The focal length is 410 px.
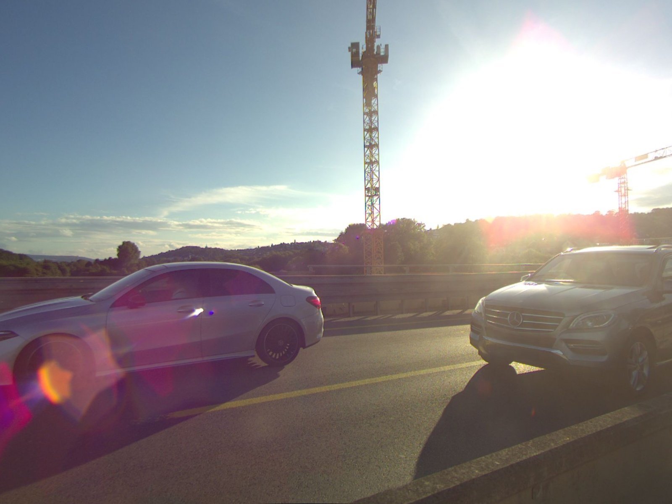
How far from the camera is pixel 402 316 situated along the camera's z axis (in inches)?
442

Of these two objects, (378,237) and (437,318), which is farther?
(378,237)

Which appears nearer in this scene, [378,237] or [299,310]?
[299,310]

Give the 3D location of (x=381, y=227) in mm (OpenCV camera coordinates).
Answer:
(6841, -3641, 63926)

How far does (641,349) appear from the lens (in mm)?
5134

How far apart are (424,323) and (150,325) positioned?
6926 millimetres

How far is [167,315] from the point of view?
498cm

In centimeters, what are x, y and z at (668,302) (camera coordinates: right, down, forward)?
(425, 62, 555)

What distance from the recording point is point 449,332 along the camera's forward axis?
8.81 m

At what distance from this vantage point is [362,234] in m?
64.6

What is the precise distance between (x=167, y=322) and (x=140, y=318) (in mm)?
326

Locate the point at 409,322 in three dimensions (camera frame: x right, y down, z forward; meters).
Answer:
(1.78, 1.65, 10.21)

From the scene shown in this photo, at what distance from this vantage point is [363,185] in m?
63.7

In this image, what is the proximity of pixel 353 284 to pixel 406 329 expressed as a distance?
3.05 m

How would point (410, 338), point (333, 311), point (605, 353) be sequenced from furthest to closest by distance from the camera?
point (410, 338)
point (333, 311)
point (605, 353)

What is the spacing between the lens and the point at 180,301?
5.07 meters

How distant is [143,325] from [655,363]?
6100 mm

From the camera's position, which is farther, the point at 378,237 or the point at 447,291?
the point at 378,237

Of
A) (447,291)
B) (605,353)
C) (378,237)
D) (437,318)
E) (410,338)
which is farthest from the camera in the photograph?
(378,237)

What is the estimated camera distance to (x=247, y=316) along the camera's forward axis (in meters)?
5.51

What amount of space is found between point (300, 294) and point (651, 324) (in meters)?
4.36

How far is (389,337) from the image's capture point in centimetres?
813

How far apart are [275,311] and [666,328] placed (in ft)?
16.5
